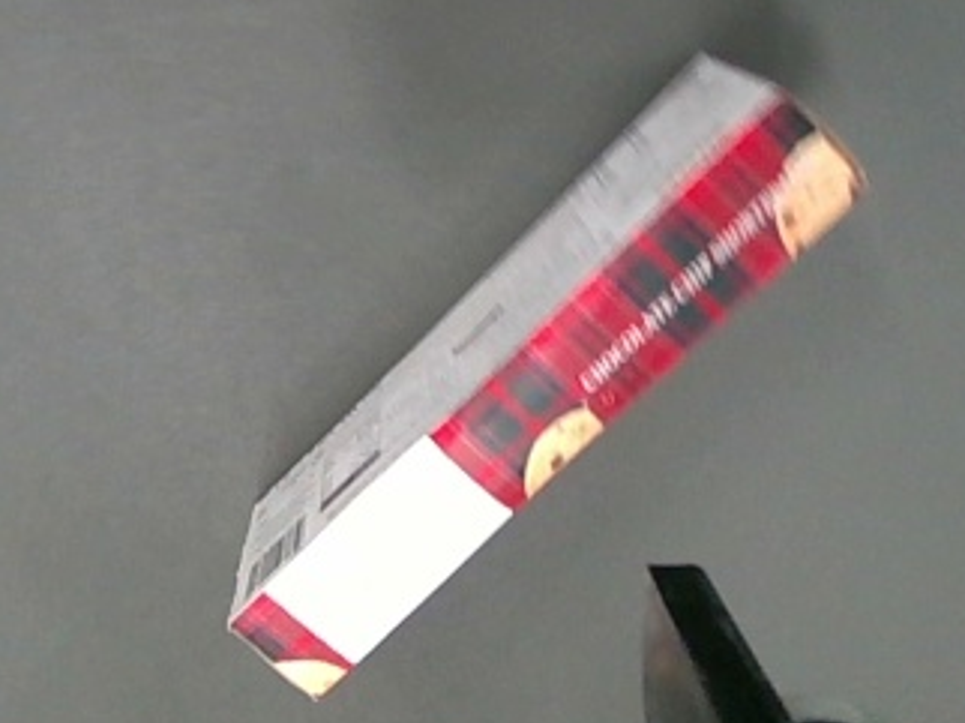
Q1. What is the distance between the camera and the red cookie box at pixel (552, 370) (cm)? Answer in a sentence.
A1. The estimated depth of the red cookie box at pixel (552, 370) from the camera is 33.5 cm.

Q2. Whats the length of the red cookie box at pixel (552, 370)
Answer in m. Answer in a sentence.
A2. A ruler laid along the red cookie box at pixel (552, 370) would read about 0.227 m.

